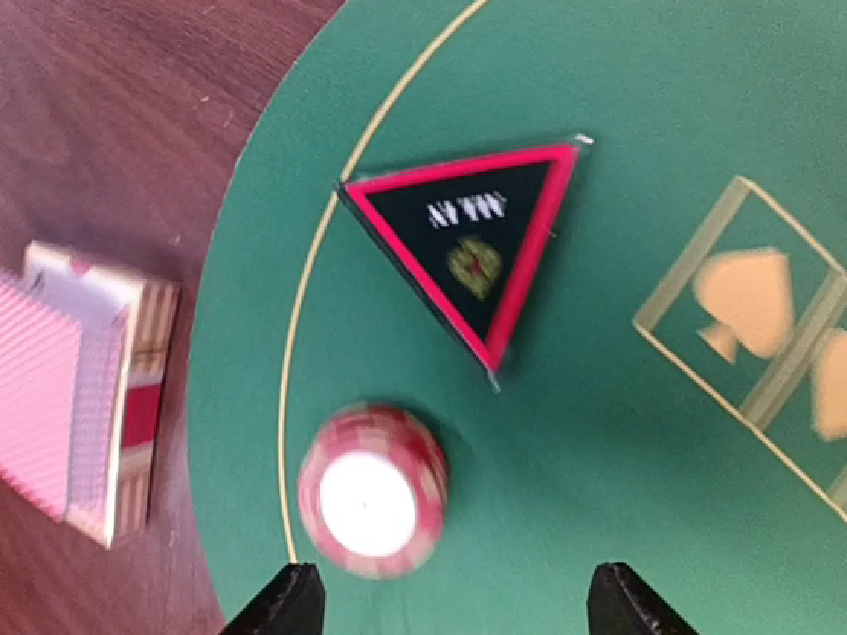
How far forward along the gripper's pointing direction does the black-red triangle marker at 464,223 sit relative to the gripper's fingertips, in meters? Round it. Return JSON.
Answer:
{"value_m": 0.06}
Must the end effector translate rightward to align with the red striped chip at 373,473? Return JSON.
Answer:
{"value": false}
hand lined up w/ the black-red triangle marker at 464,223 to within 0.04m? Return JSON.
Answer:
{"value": false}
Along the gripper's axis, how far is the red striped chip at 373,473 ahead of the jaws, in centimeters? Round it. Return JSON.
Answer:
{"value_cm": 4}
